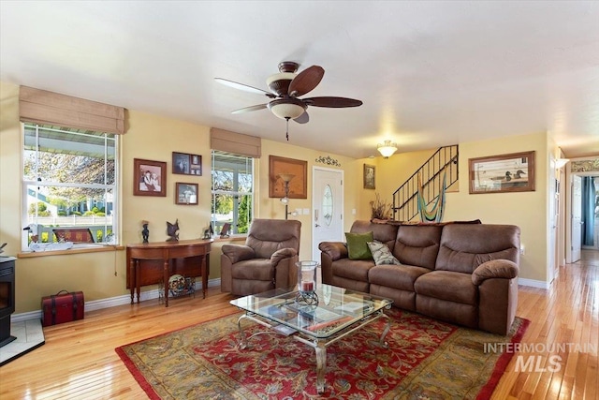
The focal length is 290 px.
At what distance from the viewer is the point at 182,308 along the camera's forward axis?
3.40 metres

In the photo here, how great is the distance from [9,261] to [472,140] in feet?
20.4

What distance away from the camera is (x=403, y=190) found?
7.08 meters

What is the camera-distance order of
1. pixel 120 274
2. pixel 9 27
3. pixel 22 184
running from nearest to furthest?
pixel 9 27 → pixel 22 184 → pixel 120 274

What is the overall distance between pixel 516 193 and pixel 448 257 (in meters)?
2.24

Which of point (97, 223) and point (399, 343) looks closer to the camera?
point (399, 343)

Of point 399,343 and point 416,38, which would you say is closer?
point 416,38

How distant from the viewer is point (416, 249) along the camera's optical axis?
12.3 feet

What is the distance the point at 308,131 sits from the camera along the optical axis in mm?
4617

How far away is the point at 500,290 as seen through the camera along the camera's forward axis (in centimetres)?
262

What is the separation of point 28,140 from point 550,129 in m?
6.62

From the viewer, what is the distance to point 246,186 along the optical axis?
4.96 metres

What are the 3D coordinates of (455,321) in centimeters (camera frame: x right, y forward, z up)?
(151, 285, -118)

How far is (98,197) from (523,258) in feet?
20.0

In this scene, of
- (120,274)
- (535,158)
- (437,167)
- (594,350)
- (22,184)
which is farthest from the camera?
(437,167)

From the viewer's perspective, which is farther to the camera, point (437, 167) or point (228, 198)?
point (437, 167)

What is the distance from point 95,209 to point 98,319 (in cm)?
127

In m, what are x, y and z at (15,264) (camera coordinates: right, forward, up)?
(-2.75, 2.84, -0.63)

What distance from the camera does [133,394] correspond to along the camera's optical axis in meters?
1.83

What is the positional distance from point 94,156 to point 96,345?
2.15 m

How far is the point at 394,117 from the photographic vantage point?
12.5 ft

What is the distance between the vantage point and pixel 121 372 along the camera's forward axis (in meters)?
2.08

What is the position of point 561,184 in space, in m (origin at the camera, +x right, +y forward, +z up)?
(5.14, 5.77, 0.31)
